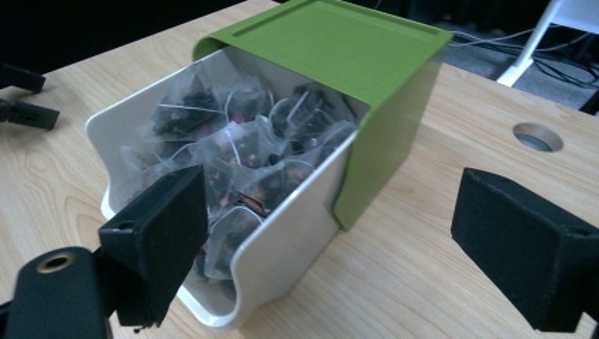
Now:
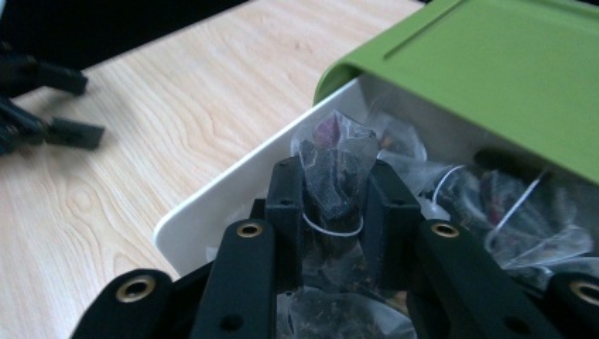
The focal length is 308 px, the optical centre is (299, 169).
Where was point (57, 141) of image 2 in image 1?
[17, 120]
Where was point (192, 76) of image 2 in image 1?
[136, 76]
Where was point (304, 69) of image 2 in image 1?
hidden
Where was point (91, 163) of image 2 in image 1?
[47, 139]
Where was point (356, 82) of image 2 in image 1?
[221, 51]
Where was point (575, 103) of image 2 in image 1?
[335, 53]
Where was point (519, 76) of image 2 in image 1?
[312, 42]
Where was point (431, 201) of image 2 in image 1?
[266, 117]
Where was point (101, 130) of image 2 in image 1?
[56, 113]
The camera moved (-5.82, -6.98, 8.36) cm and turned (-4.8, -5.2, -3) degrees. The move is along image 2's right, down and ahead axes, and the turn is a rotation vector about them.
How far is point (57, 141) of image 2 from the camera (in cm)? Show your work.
Same point in image 1: (17, 120)
Lens distortion: small
With the camera's turn undone = (17, 120) rotated by (4.8, 5.2, 3) degrees = (63, 84)
Parallax in y = 84 − 141 = -57 px
Pixels from centre = 84 − 169 = -85 px
Depth = (focal length × move down − pixels from centre × move ahead) ÷ parallax = (308 × (-6.98) − (-85) × 8.36) ÷ (-57) = (-2149.84 − (-710.6)) ÷ (-57) = -1439.24 ÷ (-57) = 25.2 cm
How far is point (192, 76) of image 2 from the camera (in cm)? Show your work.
Same point in image 1: (136, 76)
Lens distortion: small
With the camera's turn undone = (136, 76) rotated by (4.8, 5.2, 3) degrees = (172, 44)
Parallax in y = 44 − 76 = -32 px
Pixels from centre = 44 − 169 = -125 px
Depth = (focal length × move down − pixels from centre × move ahead) ÷ parallax = (308 × (-6.98) − (-125) × 8.36) ÷ (-32) = (-2149.84 − (-1045)) ÷ (-32) = -1104.84 ÷ (-32) = 34.5 cm
